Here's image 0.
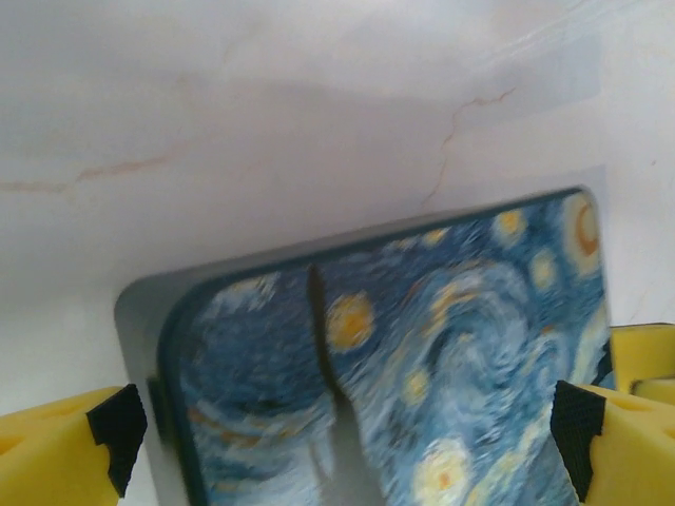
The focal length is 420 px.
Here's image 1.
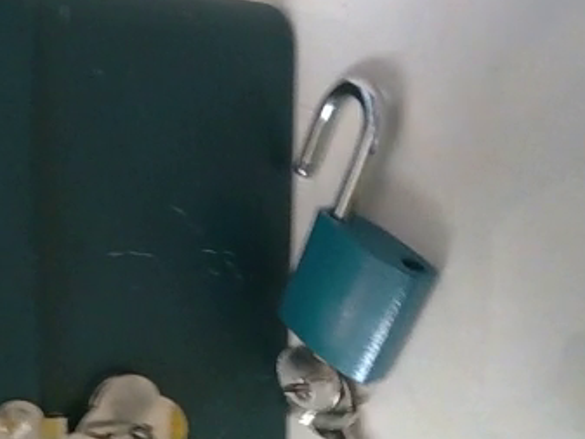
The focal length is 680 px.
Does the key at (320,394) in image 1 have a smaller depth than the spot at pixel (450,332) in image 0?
no
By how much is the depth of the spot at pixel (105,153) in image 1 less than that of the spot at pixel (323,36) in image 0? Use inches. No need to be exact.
3 inches
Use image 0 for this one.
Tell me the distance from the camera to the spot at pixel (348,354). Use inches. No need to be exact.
roughly 4 inches
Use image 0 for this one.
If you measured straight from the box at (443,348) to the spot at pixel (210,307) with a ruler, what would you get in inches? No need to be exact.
roughly 3 inches
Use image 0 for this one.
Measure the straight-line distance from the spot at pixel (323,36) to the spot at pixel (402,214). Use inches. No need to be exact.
roughly 4 inches
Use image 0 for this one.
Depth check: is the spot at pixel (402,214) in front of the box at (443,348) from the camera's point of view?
no
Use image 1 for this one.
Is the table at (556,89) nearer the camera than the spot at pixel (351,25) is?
yes
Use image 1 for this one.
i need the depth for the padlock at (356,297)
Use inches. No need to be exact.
roughly 5 inches
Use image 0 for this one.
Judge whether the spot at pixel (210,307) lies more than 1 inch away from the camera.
yes
